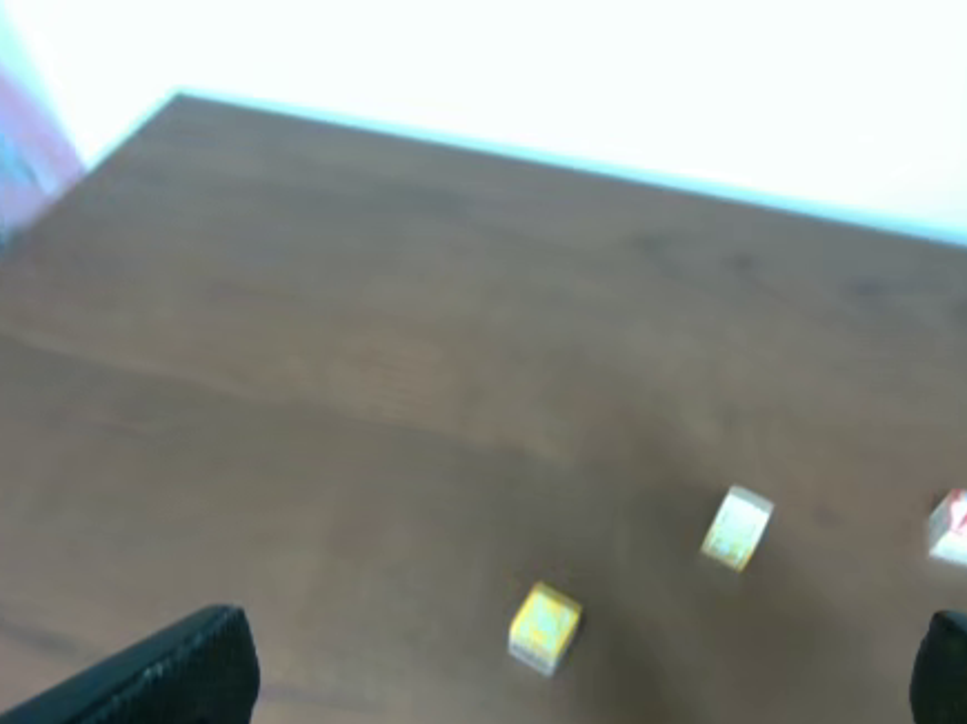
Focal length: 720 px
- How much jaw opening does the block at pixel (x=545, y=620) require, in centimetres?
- 3.2 centimetres
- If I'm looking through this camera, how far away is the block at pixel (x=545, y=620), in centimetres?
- 40.5 centimetres
